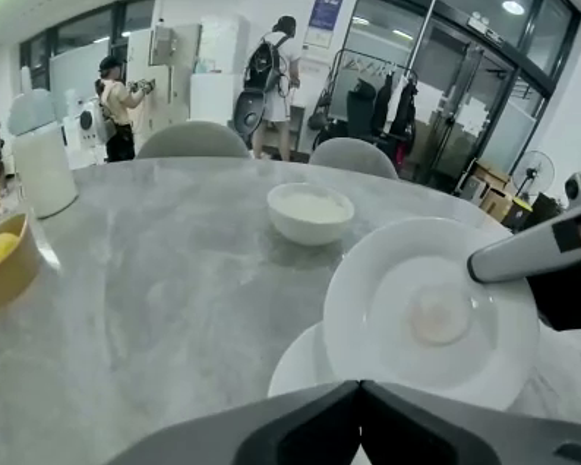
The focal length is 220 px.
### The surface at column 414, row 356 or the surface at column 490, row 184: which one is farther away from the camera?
The surface at column 490, row 184.

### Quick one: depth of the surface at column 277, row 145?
2.79m.

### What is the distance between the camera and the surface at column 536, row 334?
0.07m.

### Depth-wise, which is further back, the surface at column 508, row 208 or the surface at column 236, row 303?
The surface at column 508, row 208.

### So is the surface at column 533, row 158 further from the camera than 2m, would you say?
Yes.

